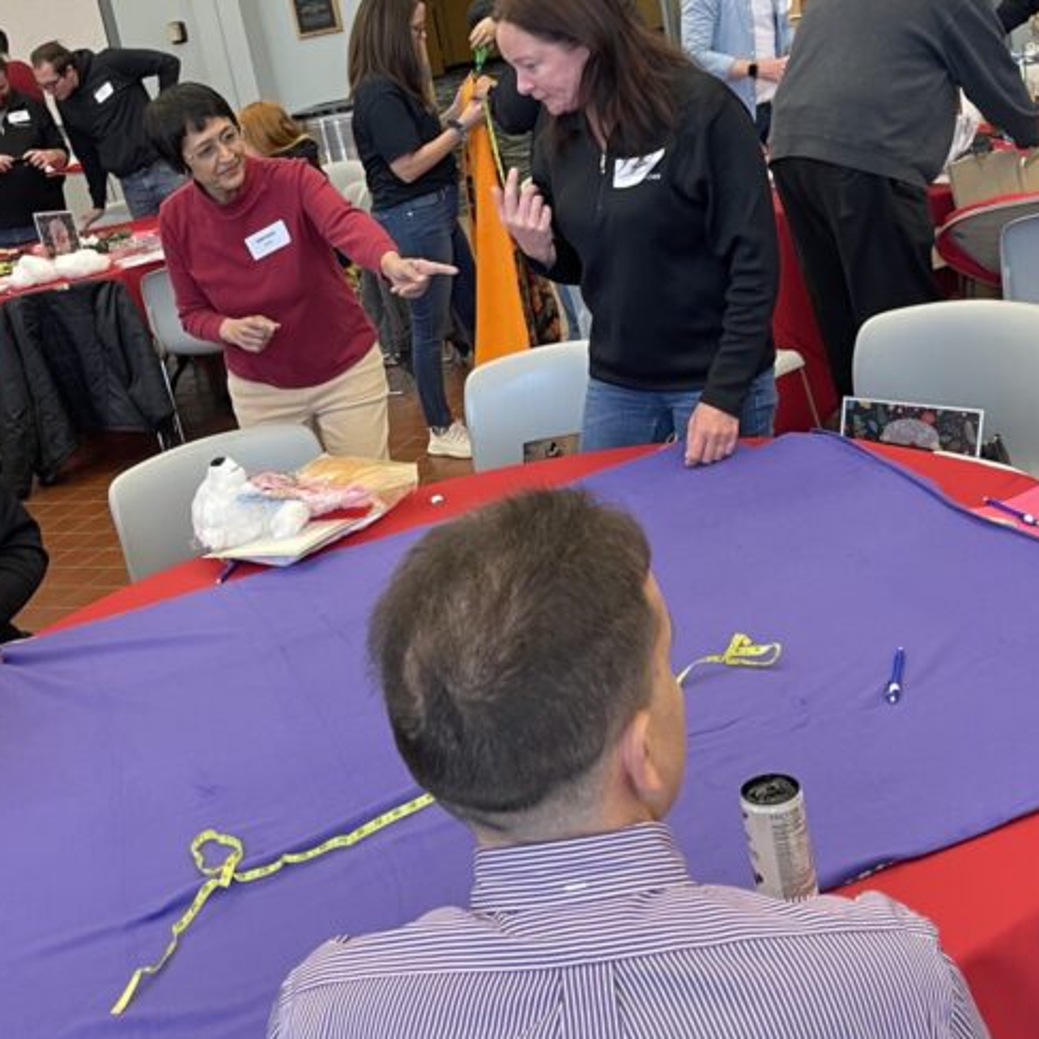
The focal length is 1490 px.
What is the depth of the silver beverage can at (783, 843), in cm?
136.3
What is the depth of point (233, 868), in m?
1.664
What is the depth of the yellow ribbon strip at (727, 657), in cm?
188.5
